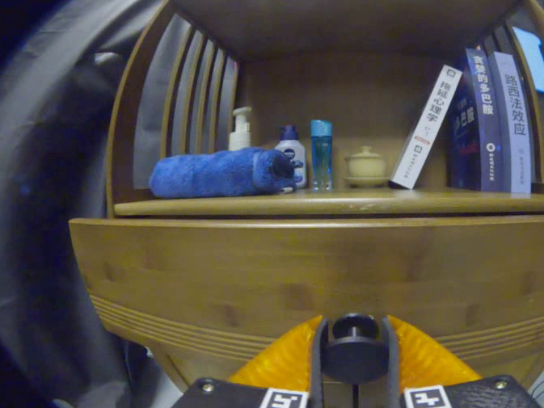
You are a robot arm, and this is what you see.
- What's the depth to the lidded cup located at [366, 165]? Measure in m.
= 0.422
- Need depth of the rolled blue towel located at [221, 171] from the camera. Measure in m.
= 0.287
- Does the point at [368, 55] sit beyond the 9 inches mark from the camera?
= yes
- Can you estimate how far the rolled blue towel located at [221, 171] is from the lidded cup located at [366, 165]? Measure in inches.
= 10.0
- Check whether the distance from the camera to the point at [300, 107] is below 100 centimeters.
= yes
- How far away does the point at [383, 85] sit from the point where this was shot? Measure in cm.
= 49.6
